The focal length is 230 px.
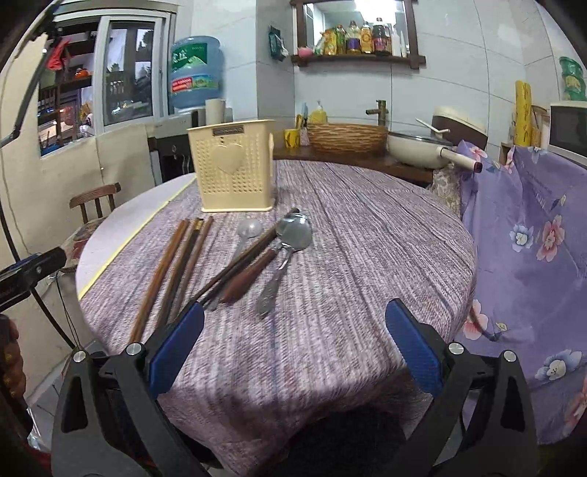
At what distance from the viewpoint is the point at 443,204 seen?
0.418 meters

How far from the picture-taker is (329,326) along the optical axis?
17.3 cm

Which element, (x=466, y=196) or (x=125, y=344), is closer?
(x=125, y=344)

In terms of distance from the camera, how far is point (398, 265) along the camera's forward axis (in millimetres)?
241

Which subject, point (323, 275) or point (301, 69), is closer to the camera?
point (323, 275)

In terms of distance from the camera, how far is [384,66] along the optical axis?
35.43 inches

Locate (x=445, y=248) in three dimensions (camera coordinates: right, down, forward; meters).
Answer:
(0.210, 0.016, 0.264)

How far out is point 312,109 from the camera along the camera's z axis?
1.200 meters

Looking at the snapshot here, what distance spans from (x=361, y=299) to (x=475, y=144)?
1006 mm

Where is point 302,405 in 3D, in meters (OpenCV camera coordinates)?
(0.006, 0.117, 0.125)

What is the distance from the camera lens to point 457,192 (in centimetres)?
65.1

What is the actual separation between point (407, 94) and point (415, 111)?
0.106 meters

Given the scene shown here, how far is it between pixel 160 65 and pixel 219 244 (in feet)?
4.176

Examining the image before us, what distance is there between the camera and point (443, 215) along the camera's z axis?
1.201 feet

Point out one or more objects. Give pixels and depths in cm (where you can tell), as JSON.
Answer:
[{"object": "wooden-handled metal spoon", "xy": [278, 246], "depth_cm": 28.3}, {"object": "all-metal spoon", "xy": [275, 282], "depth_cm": 22.2}, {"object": "clear plastic spoon", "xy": [250, 228]}, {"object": "round tabletop", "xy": [367, 235], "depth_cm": 30.5}, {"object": "woven basket", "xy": [347, 137], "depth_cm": 82.2}, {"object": "cream pan", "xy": [418, 148], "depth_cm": 67.8}]

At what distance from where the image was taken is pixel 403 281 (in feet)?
0.707

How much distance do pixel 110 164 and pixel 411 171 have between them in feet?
4.267

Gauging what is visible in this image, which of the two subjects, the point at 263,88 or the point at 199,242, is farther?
the point at 263,88
